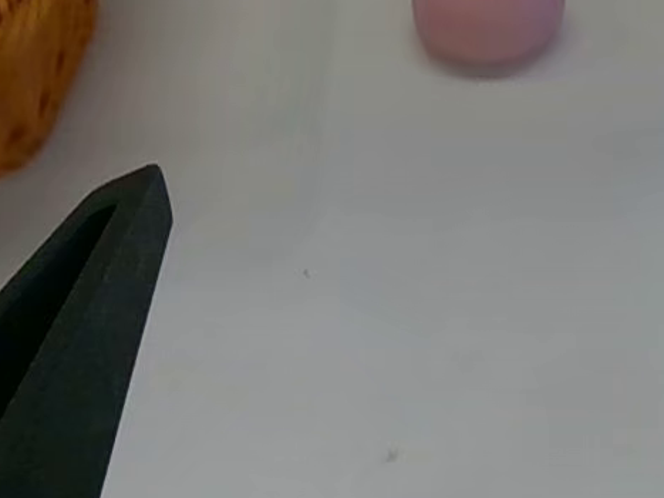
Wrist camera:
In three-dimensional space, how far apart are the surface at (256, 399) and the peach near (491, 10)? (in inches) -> 6.8
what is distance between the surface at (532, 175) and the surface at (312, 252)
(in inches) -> 3.4
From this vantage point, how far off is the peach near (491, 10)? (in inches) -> 13.8
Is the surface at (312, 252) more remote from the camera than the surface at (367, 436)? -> yes
